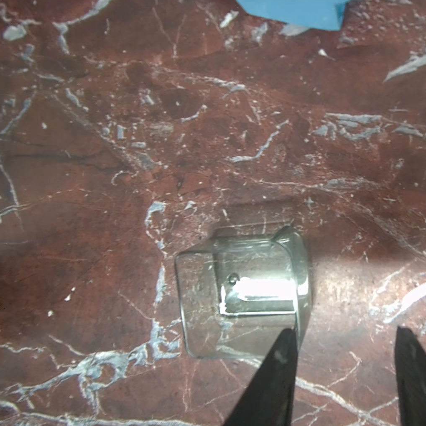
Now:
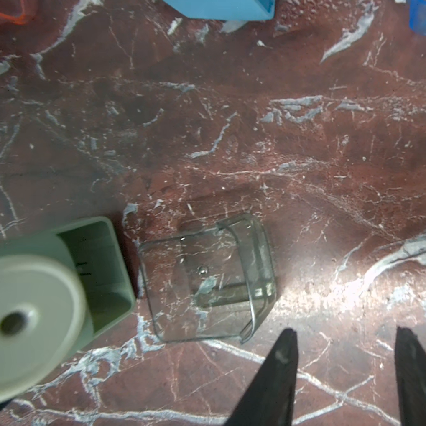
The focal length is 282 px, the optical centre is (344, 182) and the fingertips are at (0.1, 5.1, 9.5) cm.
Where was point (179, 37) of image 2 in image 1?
[233, 32]
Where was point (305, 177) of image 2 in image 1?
[353, 196]
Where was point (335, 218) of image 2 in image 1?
[380, 240]
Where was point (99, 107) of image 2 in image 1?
[131, 94]
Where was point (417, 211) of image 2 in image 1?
out of view
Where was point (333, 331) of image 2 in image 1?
[363, 351]
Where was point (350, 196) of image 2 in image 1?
[397, 220]
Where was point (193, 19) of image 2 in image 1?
[251, 15]
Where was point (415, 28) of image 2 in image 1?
out of view
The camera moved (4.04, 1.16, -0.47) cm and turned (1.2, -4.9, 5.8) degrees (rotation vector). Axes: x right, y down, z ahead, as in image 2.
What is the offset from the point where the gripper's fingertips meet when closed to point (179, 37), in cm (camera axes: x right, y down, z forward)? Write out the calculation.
Match in image 1: (233, 32)
Lens distortion: small
Corrected for the turn = (233, 32) rotated by (-1.2, 4.9, -5.8) degrees = (247, 54)
Disparity in x = 247 - 179 = 68 px
Pixels from centre = 247 - 344 = -97 px
Depth = (focal length × move right - pixels from centre × move ahead) / disparity = (282 × 4.04 - (-97) × (-0.47)) / 68 = (1139.28 - 45.59) / 68 = 1093.69 / 68 = 16.1 cm
Right of the camera ≈ -9.5 cm
Down from the camera ≈ -7.6 cm
Offset = (right, down, depth) - fingertips = (-9.5, -7.6, 16.1) - (0.1, 5.1, 9.5) = (-9.6, -12.7, 6.6) cm
Is that point where the fingertips would close? no
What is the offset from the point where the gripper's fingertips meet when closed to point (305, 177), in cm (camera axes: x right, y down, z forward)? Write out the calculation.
Match in image 1: (353, 196)
Lens distortion: small
Corrected for the turn = (353, 196) rotated by (-1.2, 4.9, -5.8) degrees = (379, 200)
Disparity in x = 379 - 305 = 74 px
Pixels from centre = 379 - 344 = 35 px
Depth = (focal length × move right - pixels from centre × move ahead) / disparity = (282 × 4.04 - 35 × (-0.47)) / 74 = (1139.28 - (-16.45)) / 74 = 1155.73 / 74 = 15.6 cm
Right of the camera = (x - centre x) × depth / focal length = (305 - 344) × 15.6 / 282 = -2.2 cm
Down from the camera = (y - centre y) × depth / focal length = (177 - 182) × 15.6 / 282 = -0.3 cm
Offset = (right, down, depth) - fingertips = (-2.2, -0.3, 15.6) - (0.1, 5.1, 9.5) = (-2.3, -5.4, 6.1) cm
Is that point where the fingertips would close? no
